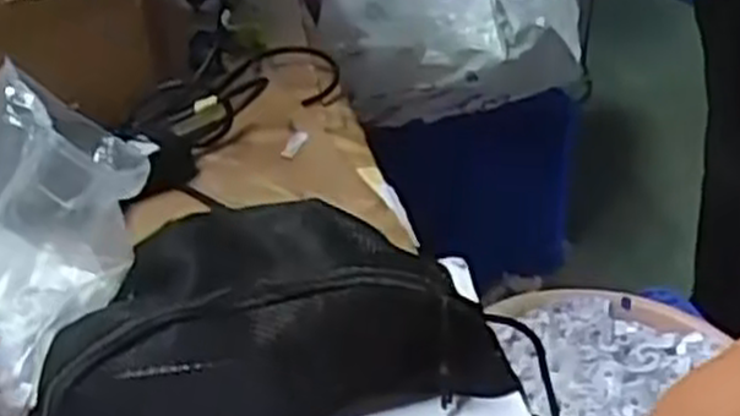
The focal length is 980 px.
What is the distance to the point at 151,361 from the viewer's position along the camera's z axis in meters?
0.536

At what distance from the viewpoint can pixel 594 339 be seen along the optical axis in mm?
1089

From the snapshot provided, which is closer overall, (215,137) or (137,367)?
(137,367)

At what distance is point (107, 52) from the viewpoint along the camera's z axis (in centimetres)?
89.9

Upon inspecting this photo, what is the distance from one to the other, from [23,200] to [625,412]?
0.606 metres

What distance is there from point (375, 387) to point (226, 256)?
11.9 centimetres

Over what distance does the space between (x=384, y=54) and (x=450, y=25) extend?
0.407 feet

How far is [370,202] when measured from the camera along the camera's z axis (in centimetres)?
79.1

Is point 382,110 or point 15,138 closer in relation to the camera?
point 15,138

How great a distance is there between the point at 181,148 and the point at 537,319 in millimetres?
482

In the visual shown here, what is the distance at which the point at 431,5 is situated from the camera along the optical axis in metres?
1.876

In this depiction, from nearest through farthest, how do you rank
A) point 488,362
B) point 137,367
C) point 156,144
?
1. point 137,367
2. point 488,362
3. point 156,144

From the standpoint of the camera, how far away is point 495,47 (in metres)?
1.635

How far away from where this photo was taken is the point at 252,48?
1140 mm

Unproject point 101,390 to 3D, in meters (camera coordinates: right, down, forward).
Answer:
(-0.150, 0.102, 0.535)

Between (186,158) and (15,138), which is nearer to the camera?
(15,138)

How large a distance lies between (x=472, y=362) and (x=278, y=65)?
0.529m

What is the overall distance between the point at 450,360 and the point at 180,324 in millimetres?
159

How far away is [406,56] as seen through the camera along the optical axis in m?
1.689

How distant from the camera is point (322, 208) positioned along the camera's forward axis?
626 mm

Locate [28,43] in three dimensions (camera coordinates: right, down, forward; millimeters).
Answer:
(-314, -152, 882)

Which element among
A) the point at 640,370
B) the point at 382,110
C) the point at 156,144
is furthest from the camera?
the point at 382,110

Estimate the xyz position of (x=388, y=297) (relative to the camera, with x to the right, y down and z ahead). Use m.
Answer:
(0.011, 0.052, 0.565)
